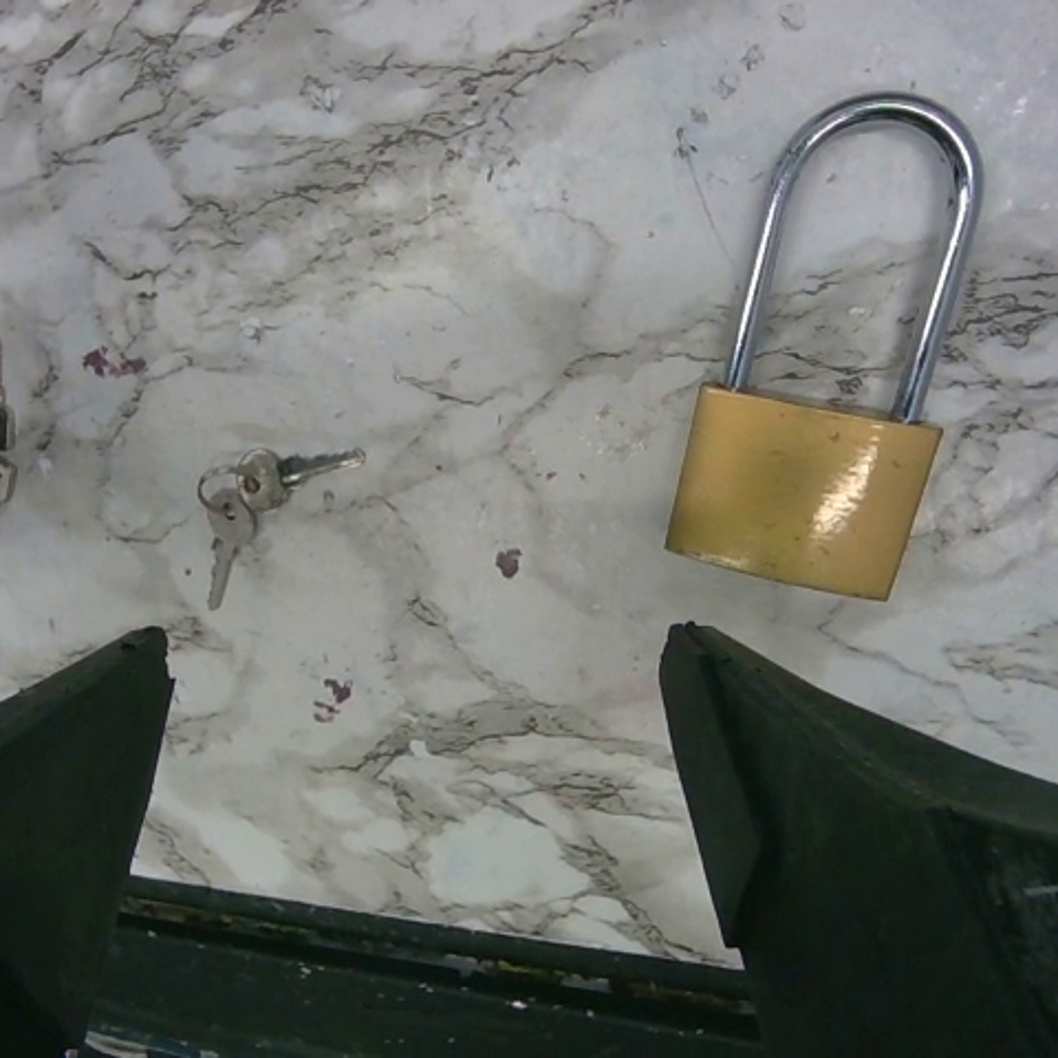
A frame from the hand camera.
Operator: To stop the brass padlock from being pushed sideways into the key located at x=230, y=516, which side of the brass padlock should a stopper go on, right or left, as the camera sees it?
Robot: left
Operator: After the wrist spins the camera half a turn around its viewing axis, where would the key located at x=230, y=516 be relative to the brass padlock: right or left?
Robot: right
